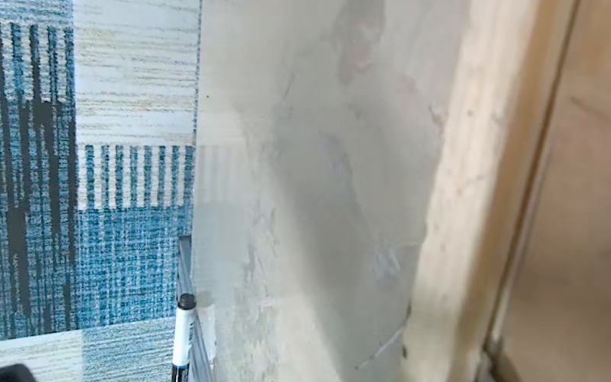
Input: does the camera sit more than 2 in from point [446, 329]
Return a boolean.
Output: true
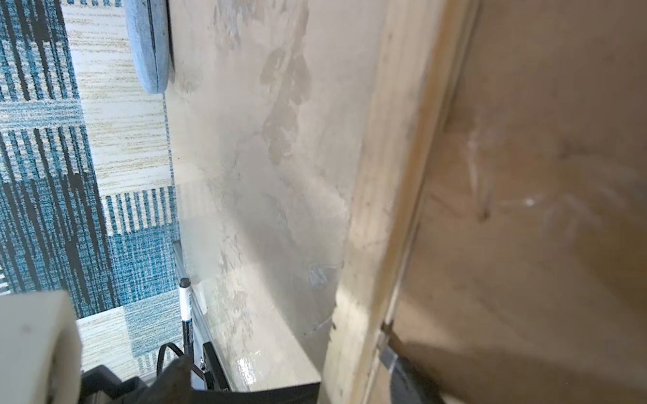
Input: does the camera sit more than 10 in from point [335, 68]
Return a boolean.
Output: false
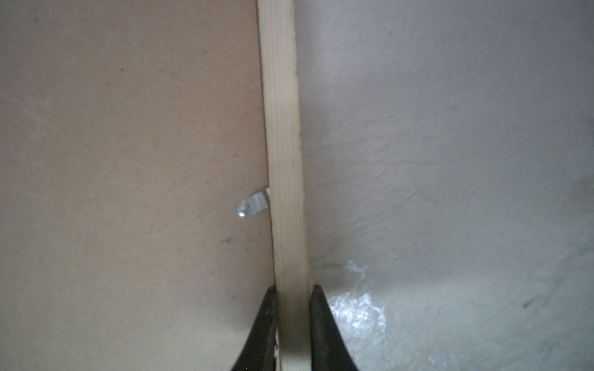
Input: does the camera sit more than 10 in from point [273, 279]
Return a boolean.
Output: false
